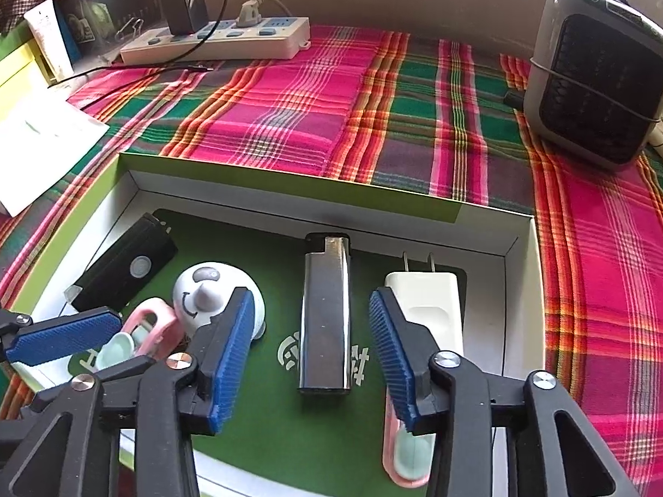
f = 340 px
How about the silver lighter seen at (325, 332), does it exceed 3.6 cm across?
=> no
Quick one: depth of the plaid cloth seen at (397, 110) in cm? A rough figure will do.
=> 25
